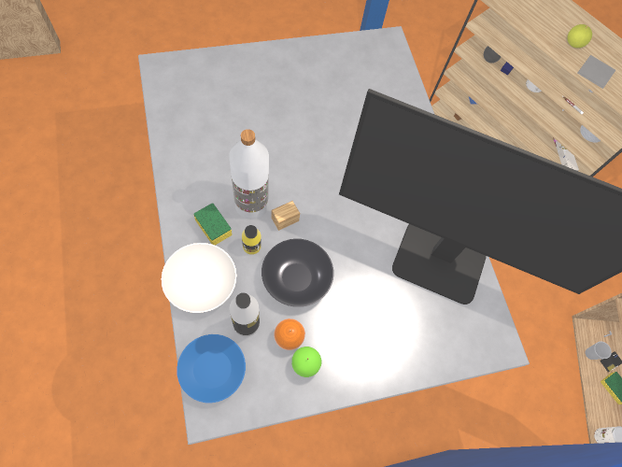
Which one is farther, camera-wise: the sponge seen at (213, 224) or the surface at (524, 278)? The surface at (524, 278)
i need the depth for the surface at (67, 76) 2.44 m
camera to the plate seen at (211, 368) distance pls 1.16 m
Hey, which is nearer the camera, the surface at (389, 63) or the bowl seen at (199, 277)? The bowl seen at (199, 277)
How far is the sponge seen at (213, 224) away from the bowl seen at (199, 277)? 0.14 m
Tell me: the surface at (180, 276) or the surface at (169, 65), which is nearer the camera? The surface at (180, 276)
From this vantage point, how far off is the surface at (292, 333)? 1.14 m
